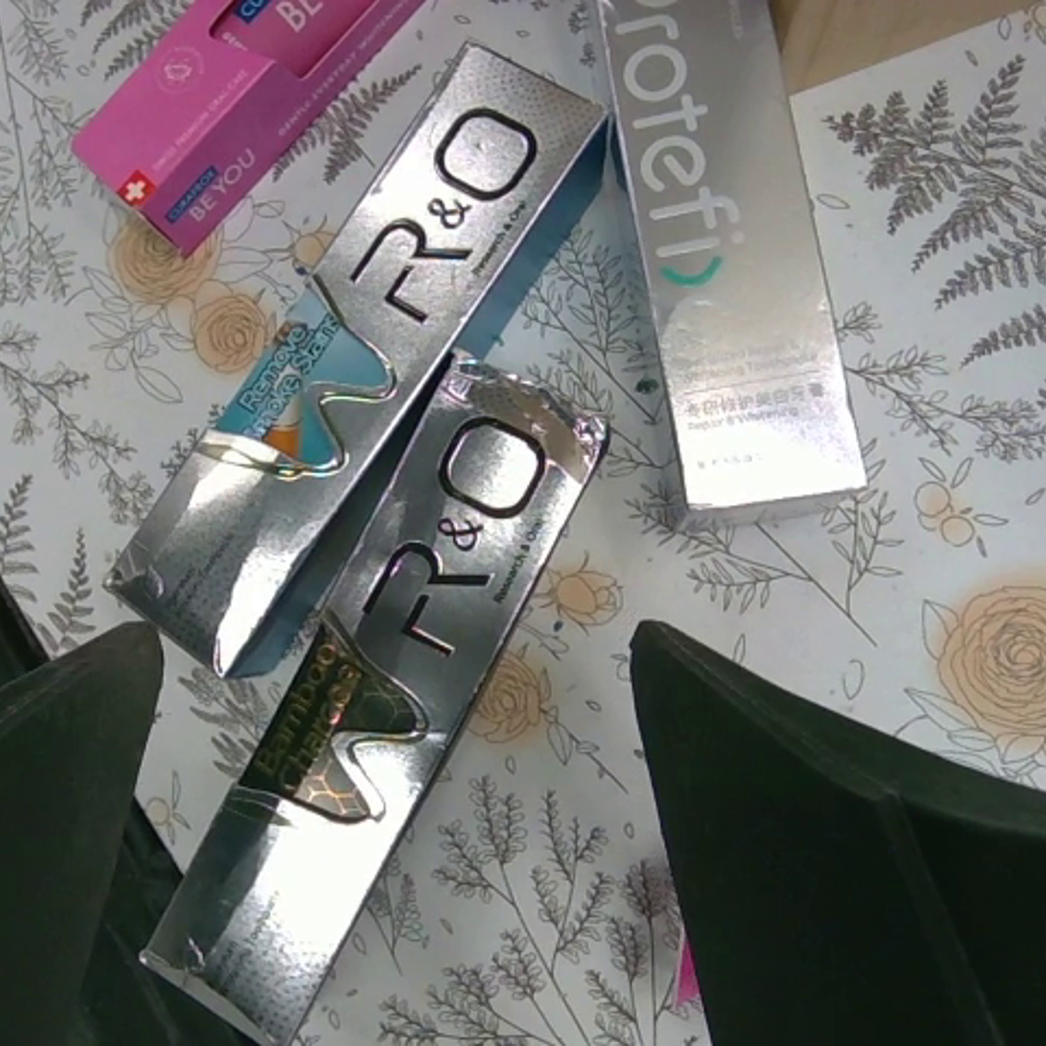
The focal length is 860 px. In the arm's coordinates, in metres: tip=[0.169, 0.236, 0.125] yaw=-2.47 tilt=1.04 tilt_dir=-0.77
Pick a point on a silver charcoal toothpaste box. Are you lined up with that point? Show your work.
Silver charcoal toothpaste box: at (421, 611)
Where the gripper would land if lowered straight down: (452, 650)
Gap right in the image ≈ -0.008 m
Gap up in the image ≈ 0.010 m
Image right, in the arm's axes = (cos(yaw), sin(yaw)) = (cos(-2.47), sin(-2.47)) = (-0.783, -0.622)
Image up, in the arm's axes = (-sin(yaw), cos(yaw)) = (0.622, -0.783)
Move = gap right · image right + gap up · image up = -0.008 · (-0.783, -0.622) + 0.010 · (0.622, -0.783) = (0.012, -0.003) m
Target = tip + move = (0.169, 0.236) + (0.012, -0.003) = (0.181, 0.233) m
Length of the move = √(0.012² + (-0.003)²) = 0.012 m
Lined up (within 0.02 m)? 0.012 < 0.02, so yes
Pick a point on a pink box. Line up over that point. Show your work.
Pink box: at (197, 125)
Where the gripper would land if lowered straight down: (452, 650)
Gap right in the image ≈ -0.078 m
Gap up in the image ≈ 0.159 m
Image right, in the arm's axes = (cos(yaw), sin(yaw)) = (cos(-2.47), sin(-2.47)) = (-0.783, -0.622)
Image up, in the arm's axes = (-sin(yaw), cos(yaw)) = (0.622, -0.783)
Move = gap right · image right + gap up · image up = -0.078 · (-0.783, -0.622) + 0.159 · (0.622, -0.783) = (0.160, -0.076) m
Target = tip + move = (0.169, 0.236) + (0.160, -0.076) = (0.329, 0.160) m
Length of the move = √(0.160² + (-0.076)²) = 0.177 m
Lined up to begin with (within 0.02 m)? 0.177 ≥ 0.02, so no
